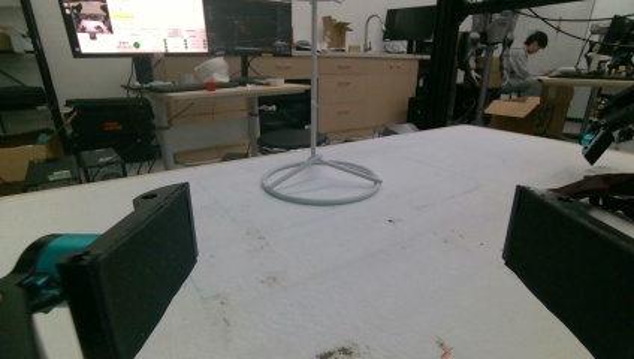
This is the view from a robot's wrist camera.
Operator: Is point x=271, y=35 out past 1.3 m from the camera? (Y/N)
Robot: Y
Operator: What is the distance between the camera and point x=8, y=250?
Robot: ~0.25 m
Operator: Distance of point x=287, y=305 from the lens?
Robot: ~0.19 m
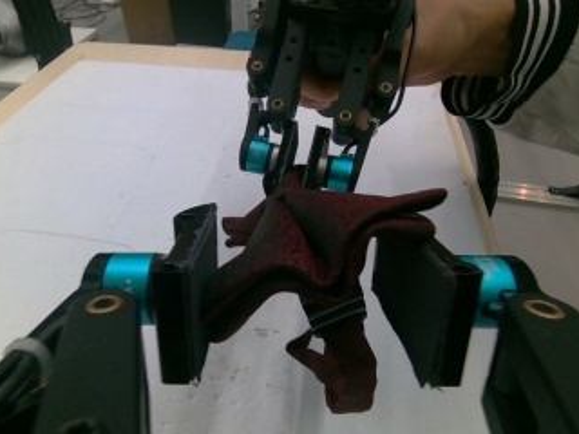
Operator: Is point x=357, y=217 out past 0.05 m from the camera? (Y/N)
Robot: Y
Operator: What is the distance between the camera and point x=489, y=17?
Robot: ~0.25 m
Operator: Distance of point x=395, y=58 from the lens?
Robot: ~0.18 m
